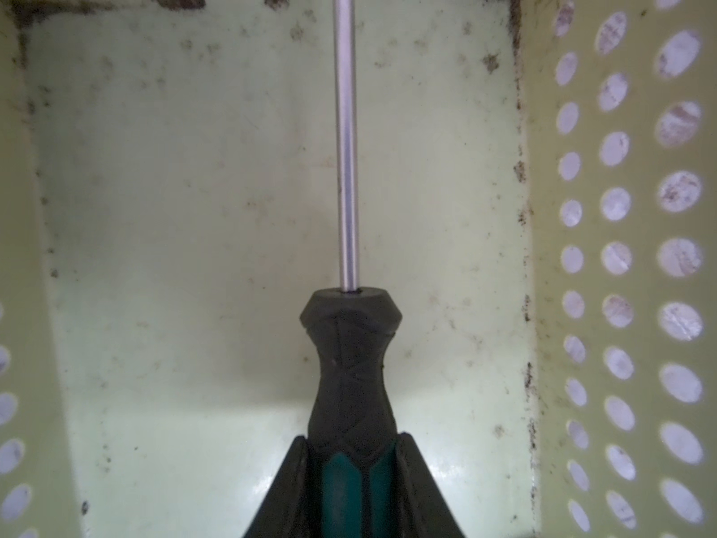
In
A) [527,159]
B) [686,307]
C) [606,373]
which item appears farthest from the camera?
[527,159]

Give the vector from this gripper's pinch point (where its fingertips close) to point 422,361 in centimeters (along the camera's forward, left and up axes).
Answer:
(2.5, -2.8, 1.7)

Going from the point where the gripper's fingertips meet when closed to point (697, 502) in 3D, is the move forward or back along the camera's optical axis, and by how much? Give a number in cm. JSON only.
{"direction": "back", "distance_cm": 2.1}

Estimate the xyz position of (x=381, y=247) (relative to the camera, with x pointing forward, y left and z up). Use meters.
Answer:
(0.115, -0.008, 0.007)

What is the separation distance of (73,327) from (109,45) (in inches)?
3.66

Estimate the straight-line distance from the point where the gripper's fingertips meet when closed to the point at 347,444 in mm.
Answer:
29

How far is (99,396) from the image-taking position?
108 mm

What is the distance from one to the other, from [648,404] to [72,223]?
18.7 cm

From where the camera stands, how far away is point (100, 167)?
0.104m

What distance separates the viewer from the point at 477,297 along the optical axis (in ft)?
0.393

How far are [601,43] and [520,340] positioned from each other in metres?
0.093

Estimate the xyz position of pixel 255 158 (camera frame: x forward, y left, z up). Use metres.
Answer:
(0.109, 0.038, 0.037)

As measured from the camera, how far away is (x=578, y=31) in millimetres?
92

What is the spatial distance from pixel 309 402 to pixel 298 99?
0.350 ft

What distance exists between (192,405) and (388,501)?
0.084 metres

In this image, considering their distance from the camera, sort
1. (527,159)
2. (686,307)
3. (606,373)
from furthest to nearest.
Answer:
1. (527,159)
2. (606,373)
3. (686,307)

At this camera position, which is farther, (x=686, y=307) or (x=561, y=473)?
(x=561, y=473)

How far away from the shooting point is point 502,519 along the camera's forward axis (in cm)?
12.7

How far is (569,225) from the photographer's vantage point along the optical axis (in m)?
0.100

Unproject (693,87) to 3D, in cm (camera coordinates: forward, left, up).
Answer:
(6.8, -7.3, 3.7)

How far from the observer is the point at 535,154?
110mm

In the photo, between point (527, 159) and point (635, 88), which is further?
point (527, 159)

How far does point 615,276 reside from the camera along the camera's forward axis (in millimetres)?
88

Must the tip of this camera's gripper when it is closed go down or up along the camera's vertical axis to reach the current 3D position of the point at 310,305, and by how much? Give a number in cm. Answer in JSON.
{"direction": "up", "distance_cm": 4.3}

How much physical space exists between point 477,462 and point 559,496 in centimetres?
3.0

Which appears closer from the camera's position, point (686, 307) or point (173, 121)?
point (686, 307)

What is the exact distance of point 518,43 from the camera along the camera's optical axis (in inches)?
4.44
